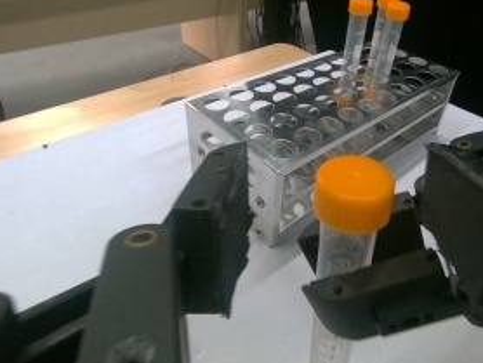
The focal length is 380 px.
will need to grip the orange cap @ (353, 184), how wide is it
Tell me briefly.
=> Maybe 0.8 inches.
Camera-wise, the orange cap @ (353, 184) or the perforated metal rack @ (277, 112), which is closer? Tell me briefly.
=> The orange cap, it seems.
